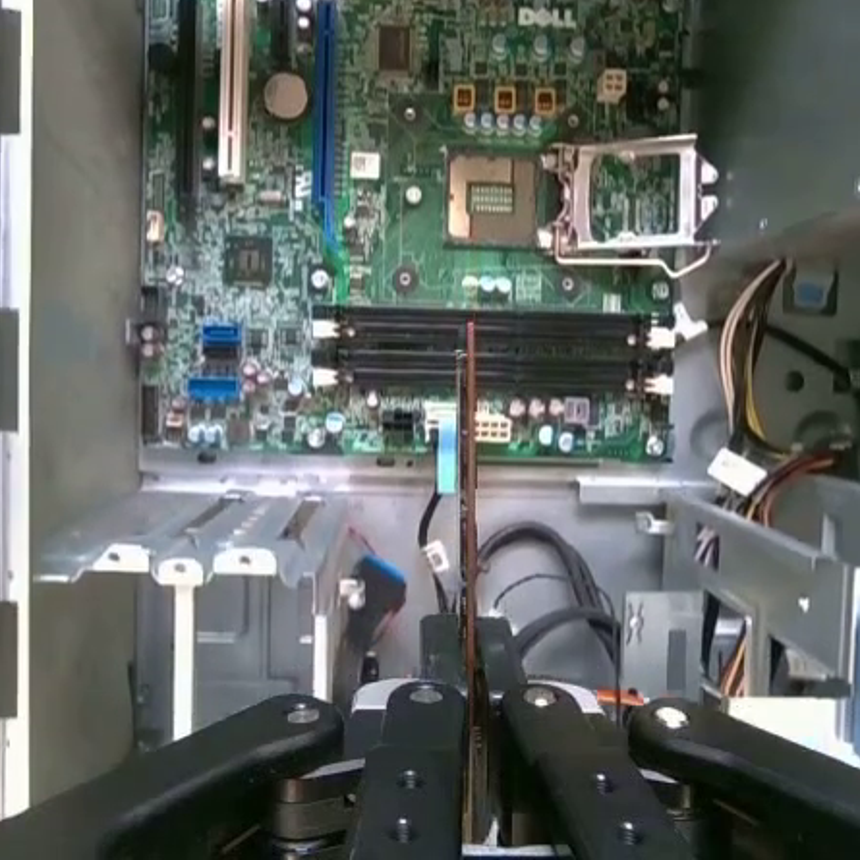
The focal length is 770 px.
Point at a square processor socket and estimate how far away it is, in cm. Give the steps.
Position in the image: (491, 188)
Endpoints: (491, 155), (491, 246)
Size in pixels = 246 - 155 = 91 px
Physical size ≈ 4.1 cm
Distance from the camera = focal length × physical size / size in pixels = 770 × 4.1 / 91 = 34.7 cm
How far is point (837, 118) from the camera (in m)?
0.24
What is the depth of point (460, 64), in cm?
34.6
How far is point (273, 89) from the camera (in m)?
0.34
